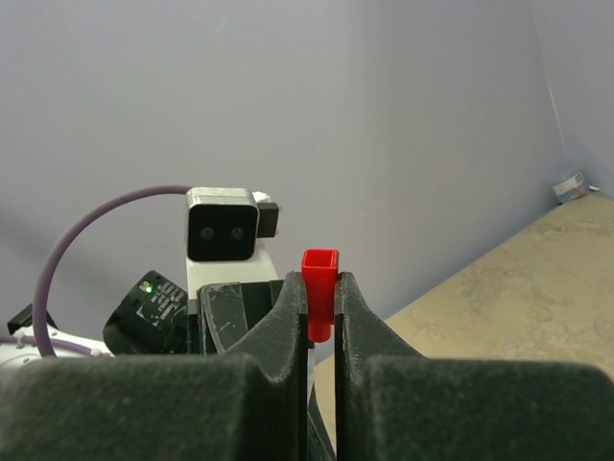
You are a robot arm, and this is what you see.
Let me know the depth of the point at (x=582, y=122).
Roughly 71.4 centimetres

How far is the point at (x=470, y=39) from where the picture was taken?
Roughly 69.1 centimetres

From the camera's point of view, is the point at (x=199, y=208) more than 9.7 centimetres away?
Yes

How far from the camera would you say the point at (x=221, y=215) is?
Roughly 24.9 centimetres

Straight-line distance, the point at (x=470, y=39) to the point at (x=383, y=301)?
Roughly 49.3 centimetres

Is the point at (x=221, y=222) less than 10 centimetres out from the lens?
No

